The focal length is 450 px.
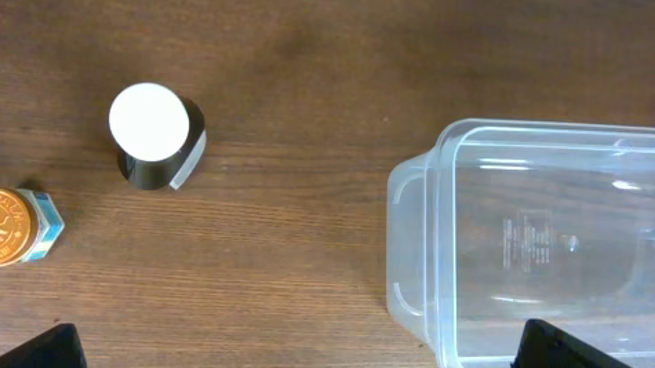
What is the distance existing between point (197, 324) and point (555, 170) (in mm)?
283

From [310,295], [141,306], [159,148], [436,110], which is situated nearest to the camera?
[159,148]

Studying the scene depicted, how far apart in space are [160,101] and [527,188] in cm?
27.5

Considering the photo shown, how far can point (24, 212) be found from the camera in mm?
212

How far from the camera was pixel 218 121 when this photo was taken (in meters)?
0.290

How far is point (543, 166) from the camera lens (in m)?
0.347

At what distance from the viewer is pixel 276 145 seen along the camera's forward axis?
0.299m

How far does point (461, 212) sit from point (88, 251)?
25.0 centimetres

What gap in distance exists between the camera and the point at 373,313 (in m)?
0.306

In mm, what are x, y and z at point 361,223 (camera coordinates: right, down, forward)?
(23, 27, 309)

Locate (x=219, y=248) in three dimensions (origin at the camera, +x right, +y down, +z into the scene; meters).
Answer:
(-0.069, 0.042, 0.284)

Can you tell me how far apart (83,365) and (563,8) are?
405 mm

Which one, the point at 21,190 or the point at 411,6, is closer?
the point at 21,190

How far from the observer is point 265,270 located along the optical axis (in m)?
0.290

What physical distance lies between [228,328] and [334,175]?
12.2 centimetres

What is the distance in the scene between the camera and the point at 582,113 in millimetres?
362

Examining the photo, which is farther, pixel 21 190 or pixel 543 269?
pixel 543 269

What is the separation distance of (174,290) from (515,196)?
250 mm

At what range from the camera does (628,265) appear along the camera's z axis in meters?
0.359

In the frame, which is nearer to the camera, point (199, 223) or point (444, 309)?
point (444, 309)

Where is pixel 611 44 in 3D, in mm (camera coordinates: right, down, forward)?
(231, -113, 375)

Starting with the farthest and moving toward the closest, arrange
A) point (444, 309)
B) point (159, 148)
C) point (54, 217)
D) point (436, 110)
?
point (436, 110), point (54, 217), point (444, 309), point (159, 148)

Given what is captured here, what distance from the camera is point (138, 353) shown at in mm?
267
